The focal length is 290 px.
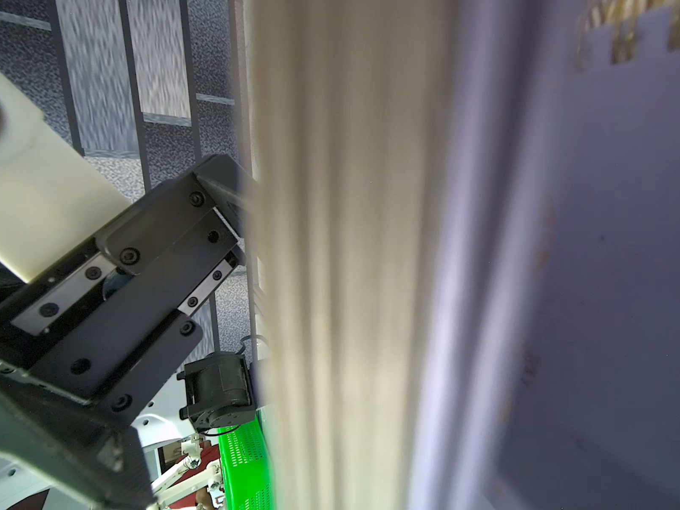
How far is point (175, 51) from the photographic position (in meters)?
0.579

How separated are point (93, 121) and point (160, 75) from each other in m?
0.142

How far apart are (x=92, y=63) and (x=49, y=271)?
0.605 m

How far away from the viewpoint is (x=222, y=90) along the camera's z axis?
626 millimetres

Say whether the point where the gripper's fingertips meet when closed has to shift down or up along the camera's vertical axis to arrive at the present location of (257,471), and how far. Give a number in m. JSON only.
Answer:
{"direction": "down", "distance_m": 0.420}

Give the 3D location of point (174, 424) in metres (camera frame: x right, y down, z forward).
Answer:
(-0.196, 0.189, 0.353)

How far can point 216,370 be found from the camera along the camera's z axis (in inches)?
15.38

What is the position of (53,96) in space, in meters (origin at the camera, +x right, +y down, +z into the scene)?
(-0.482, -0.250, 0.521)

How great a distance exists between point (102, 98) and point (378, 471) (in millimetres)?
711

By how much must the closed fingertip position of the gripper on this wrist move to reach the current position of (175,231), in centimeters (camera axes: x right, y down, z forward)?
(-9.0, -6.2, 5.6)

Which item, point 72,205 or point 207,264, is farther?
point 207,264

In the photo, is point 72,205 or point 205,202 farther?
point 205,202

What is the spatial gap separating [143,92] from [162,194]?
57.5 cm

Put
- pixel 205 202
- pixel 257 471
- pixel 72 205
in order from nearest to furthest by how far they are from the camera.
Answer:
pixel 72 205 < pixel 205 202 < pixel 257 471

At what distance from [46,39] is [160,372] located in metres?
0.649

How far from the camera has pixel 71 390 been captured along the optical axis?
12.7 cm

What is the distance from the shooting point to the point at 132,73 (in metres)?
0.559

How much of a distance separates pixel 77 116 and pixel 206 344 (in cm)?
48.7

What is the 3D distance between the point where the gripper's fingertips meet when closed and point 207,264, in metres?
0.116

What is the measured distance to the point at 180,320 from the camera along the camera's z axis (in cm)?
15.4

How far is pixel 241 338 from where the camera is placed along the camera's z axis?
29.46 inches

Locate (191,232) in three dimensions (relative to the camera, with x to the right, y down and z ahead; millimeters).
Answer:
(-79, -11, 159)

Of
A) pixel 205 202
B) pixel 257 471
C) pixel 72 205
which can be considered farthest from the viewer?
pixel 257 471

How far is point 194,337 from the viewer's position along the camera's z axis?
0.159 metres

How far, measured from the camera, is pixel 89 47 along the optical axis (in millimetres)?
527
